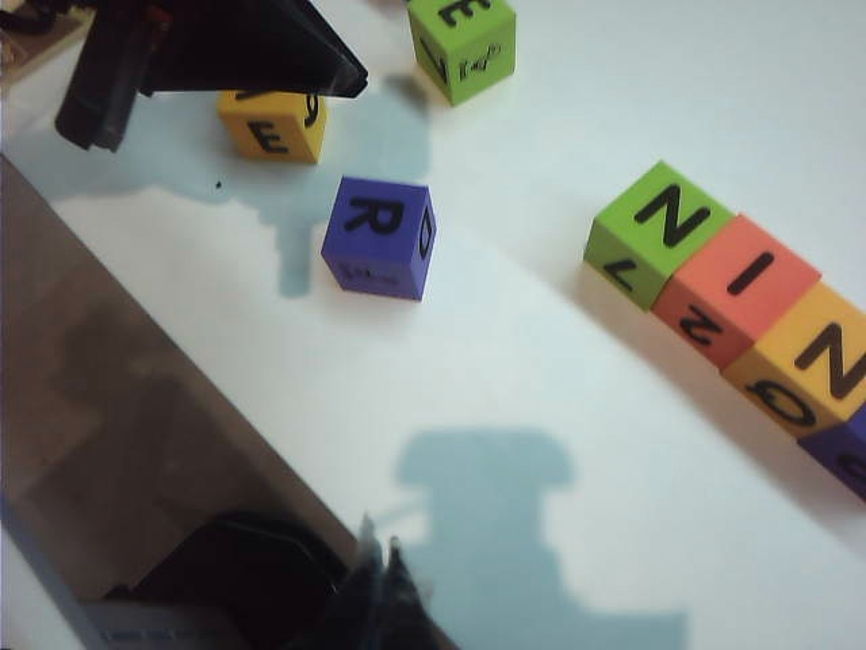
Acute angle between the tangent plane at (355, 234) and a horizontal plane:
1°
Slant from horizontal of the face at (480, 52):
88°
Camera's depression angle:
69°
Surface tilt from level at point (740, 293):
1°
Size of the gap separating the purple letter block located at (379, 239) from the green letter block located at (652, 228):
8.8 centimetres
